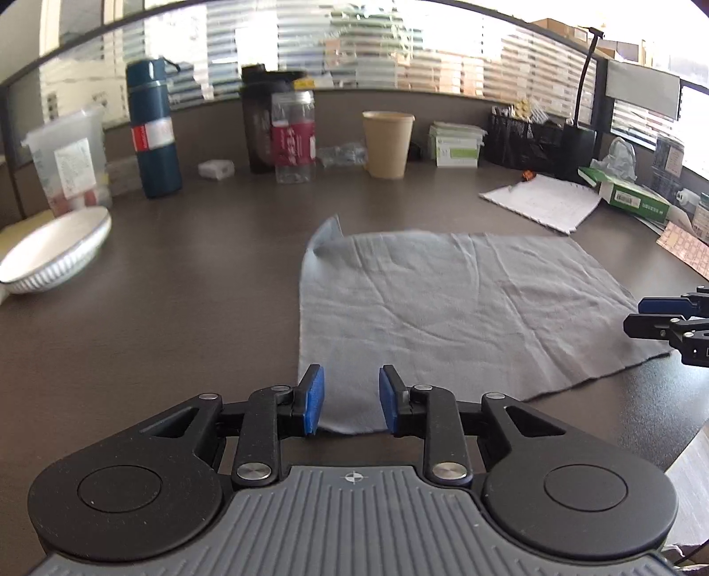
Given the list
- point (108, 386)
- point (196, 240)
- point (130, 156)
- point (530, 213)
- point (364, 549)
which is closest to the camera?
point (364, 549)

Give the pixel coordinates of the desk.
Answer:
(186, 283)

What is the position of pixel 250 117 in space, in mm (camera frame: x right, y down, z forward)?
(-159, -275, 438)

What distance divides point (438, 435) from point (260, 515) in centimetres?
4.5

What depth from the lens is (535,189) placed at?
458mm

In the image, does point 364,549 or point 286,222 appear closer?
point 364,549

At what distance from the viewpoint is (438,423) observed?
0.08 meters

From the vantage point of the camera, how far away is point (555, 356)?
0.611 feet

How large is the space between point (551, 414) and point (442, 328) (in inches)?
3.53

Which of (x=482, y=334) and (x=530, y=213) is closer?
(x=482, y=334)

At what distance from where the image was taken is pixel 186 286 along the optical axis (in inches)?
9.84

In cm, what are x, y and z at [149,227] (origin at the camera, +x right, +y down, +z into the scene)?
(-25.3, -8.5, 34.7)

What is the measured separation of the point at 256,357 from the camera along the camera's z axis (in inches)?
7.54

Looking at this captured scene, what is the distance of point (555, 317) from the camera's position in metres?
0.22

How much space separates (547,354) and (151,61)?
56.7cm

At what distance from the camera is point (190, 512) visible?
0.148 feet

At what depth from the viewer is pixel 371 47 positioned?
19.01 inches

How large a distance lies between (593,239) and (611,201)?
187 millimetres
